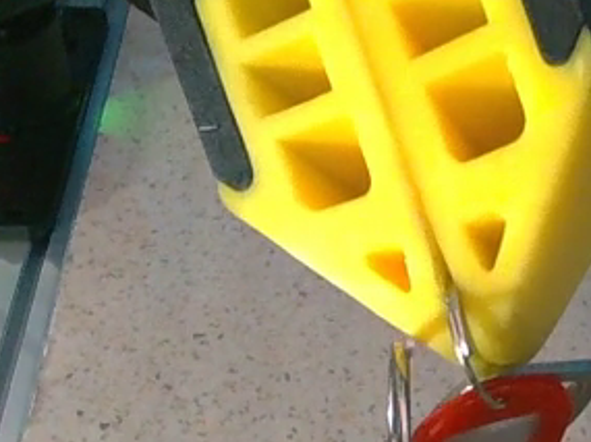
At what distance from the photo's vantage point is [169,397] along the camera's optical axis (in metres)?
0.368

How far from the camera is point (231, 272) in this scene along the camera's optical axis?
41.5 centimetres

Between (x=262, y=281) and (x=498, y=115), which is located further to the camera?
(x=262, y=281)

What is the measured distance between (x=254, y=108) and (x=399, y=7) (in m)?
0.022

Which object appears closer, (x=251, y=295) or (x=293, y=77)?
(x=293, y=77)

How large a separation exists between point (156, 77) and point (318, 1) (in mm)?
438

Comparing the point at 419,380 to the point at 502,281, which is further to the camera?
the point at 419,380

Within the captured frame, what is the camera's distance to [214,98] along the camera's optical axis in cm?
10.6

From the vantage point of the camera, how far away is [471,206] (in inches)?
3.65

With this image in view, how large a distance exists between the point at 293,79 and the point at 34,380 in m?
0.305

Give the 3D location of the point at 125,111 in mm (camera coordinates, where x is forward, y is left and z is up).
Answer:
(502, 101, 66)

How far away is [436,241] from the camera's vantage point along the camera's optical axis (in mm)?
95

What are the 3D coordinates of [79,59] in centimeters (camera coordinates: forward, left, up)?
(51.9, 13.2, 10.1)

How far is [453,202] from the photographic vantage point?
94 millimetres

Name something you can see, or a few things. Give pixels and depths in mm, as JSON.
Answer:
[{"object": "red-tagged key", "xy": [533, 413], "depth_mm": 103}]

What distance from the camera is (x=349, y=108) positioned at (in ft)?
0.321

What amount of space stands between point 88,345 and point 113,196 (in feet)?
0.314

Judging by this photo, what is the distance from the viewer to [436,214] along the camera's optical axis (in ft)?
0.311
